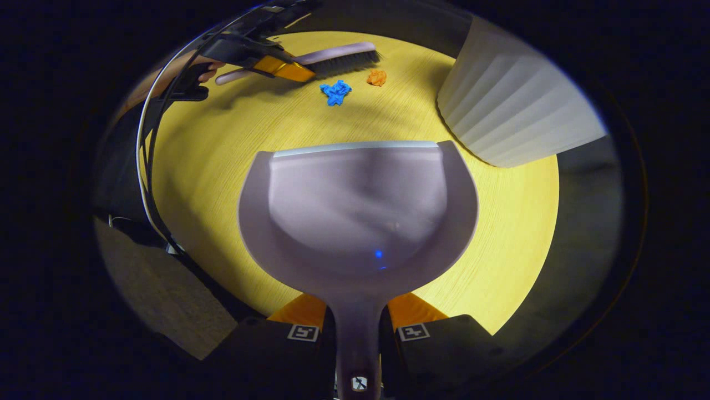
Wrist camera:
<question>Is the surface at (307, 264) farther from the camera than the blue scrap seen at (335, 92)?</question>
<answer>No</answer>
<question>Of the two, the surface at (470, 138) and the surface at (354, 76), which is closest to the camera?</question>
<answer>The surface at (470, 138)</answer>
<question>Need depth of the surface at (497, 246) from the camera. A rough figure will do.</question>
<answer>Roughly 18 centimeters</answer>
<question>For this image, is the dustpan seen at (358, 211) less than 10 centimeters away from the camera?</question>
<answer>No</answer>
